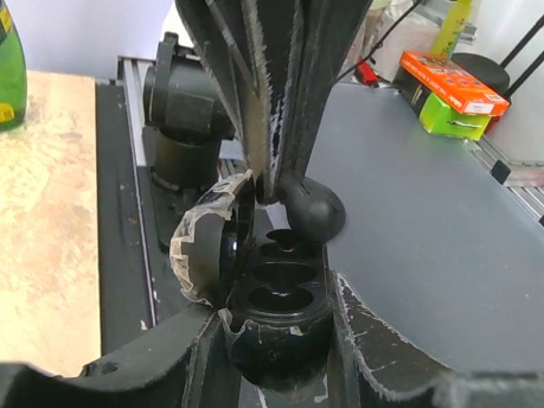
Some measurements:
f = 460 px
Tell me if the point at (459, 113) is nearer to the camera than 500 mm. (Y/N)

N

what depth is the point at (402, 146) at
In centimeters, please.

68.4 cm

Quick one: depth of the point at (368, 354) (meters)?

0.080 m

